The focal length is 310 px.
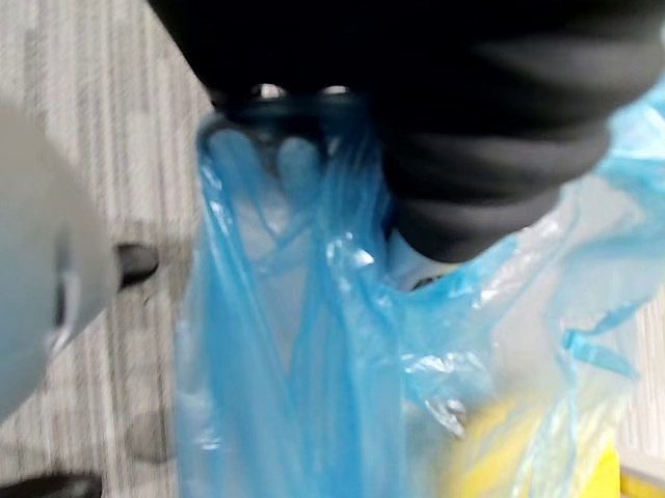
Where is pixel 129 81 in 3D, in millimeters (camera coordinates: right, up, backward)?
(-353, 292, -523)

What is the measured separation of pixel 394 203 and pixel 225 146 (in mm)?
51

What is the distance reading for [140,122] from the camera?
0.526 metres

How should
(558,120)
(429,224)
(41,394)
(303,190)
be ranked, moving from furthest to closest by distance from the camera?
(41,394) → (303,190) → (429,224) → (558,120)

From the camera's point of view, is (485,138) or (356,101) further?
(356,101)

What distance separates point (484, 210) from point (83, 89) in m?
0.667

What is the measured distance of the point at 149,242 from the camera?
1.722ft

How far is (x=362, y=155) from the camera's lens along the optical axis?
84mm

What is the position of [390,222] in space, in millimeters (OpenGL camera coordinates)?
(13, 10, -88)

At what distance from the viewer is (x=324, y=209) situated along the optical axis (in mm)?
95

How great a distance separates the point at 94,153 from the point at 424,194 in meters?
0.612

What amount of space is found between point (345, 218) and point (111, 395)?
23.82 inches

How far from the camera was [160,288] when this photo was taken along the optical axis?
1.747 ft

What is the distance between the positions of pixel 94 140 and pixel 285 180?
0.573 metres

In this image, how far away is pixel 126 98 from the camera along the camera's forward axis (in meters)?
0.519

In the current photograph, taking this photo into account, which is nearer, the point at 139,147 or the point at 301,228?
the point at 301,228

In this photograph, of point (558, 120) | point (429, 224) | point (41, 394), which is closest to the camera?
point (558, 120)

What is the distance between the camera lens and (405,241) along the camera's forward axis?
0.078m

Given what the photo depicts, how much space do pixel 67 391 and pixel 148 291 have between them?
18.7 cm

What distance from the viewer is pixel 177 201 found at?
548 millimetres

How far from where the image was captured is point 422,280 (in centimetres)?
9.2

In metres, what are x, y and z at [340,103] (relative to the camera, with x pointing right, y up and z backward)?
(-0.001, 0.039, -0.080)

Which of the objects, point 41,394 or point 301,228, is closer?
point 301,228
